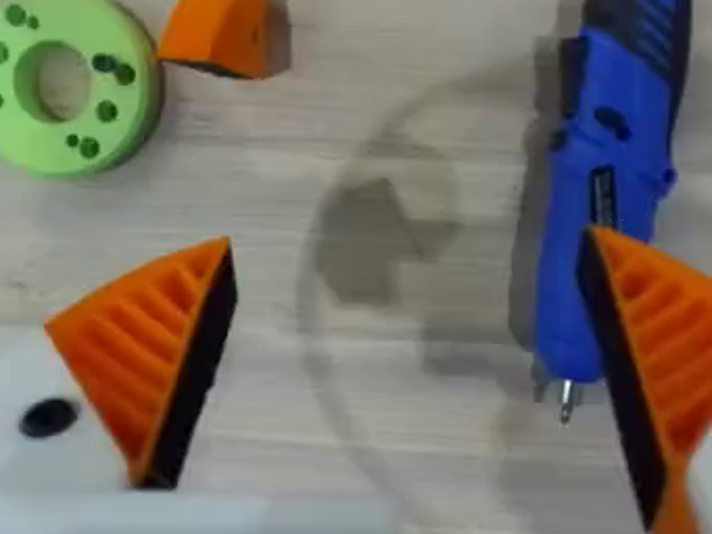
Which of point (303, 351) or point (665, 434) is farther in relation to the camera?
point (303, 351)

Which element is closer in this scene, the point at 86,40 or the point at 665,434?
the point at 665,434

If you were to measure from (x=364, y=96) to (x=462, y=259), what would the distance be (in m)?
0.091

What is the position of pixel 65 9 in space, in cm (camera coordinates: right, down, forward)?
(-13.2, -11.8, 34.7)

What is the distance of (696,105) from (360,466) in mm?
238

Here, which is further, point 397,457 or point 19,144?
point 397,457

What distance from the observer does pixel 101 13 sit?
34.6cm

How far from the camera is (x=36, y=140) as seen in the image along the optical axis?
14.11 inches

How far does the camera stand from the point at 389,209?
1.200 feet

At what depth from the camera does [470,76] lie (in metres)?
0.351

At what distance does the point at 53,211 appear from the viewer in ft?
1.261

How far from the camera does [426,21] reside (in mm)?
349

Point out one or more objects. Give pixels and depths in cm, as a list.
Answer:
- screwdriver [616,124]: 31.1 cm

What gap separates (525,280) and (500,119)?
0.255 feet

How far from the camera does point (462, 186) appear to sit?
360 millimetres

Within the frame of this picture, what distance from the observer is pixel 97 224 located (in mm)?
383

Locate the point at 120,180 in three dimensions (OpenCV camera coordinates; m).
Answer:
(-0.116, -0.043, 0.378)

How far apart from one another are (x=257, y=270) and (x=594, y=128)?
0.172 metres
